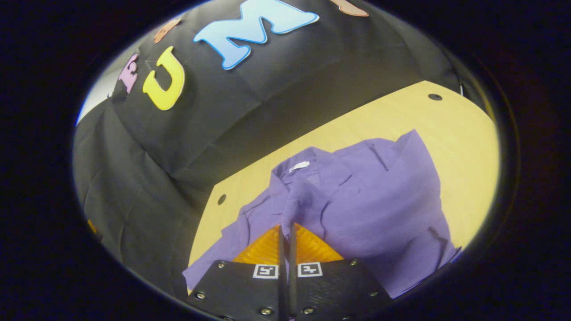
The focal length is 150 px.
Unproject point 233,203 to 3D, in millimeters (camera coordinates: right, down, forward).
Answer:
(-168, 143, 418)

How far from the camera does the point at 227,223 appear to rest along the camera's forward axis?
352 millimetres

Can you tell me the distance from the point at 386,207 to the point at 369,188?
0.168 feet

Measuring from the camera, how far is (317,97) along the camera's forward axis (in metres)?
0.39

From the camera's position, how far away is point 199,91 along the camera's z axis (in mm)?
365

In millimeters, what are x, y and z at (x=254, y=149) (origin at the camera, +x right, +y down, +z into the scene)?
(-119, -65, 532)

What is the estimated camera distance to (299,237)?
10.5 cm

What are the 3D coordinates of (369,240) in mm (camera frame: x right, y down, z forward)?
(100, 104, 124)

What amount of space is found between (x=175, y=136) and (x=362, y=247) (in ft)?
2.48

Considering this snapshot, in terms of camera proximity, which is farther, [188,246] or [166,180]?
[188,246]

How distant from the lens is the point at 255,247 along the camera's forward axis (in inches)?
3.47

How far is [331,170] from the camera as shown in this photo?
0.27 m

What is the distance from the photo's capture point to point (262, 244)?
0.305 ft

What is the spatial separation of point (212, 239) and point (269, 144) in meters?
0.42

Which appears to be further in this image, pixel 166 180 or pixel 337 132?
pixel 166 180

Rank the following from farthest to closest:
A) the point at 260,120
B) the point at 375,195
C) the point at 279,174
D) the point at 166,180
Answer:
1. the point at 166,180
2. the point at 260,120
3. the point at 279,174
4. the point at 375,195

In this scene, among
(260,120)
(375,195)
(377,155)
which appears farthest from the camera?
(260,120)

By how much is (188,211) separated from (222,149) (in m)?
0.75

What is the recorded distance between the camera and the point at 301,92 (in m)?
0.38

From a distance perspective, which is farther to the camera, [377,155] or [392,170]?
[377,155]

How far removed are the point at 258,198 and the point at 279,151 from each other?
22.1 centimetres

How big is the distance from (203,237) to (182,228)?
0.84 meters

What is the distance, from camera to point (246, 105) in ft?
1.33
